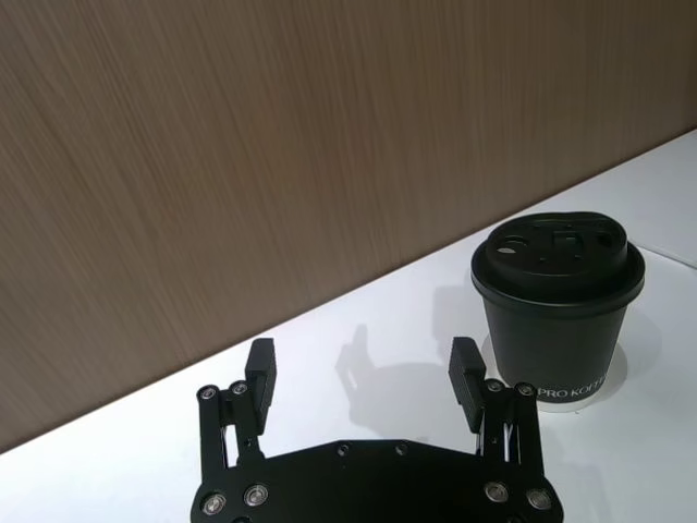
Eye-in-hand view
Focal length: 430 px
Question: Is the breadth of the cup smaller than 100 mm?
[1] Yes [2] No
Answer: [1]

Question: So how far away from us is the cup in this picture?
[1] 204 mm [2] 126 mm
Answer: [1]

